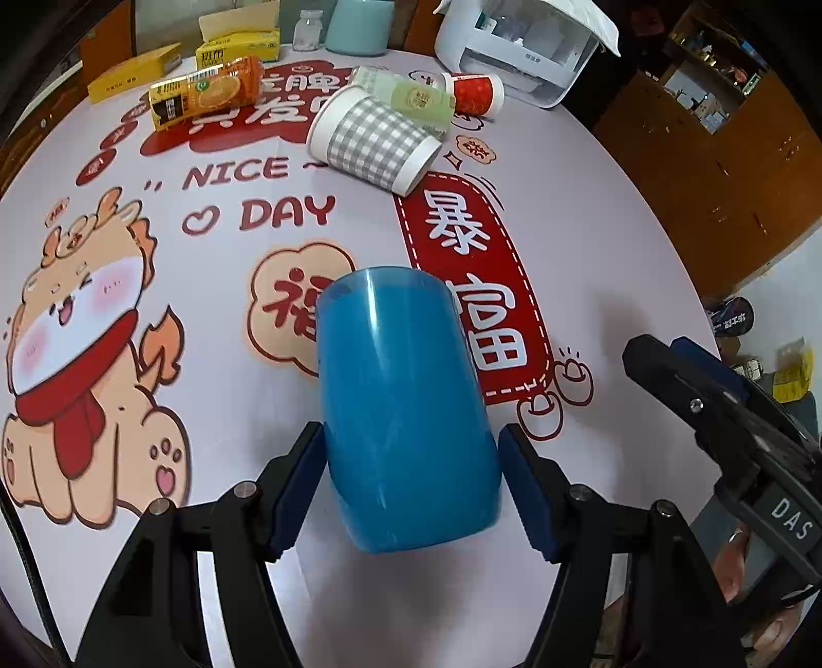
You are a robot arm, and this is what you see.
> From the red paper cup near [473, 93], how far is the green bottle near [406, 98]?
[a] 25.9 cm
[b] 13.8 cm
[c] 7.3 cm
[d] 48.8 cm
b
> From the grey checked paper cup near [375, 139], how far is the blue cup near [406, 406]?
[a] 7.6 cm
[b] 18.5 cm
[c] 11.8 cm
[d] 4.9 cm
b
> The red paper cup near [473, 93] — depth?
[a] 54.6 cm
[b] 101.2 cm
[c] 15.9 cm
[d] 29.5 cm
d
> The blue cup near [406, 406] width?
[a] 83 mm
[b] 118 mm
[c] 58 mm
c
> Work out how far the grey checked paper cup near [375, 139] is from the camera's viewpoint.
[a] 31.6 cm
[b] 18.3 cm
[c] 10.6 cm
b
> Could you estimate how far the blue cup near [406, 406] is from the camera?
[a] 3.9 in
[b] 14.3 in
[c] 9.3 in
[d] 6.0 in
a
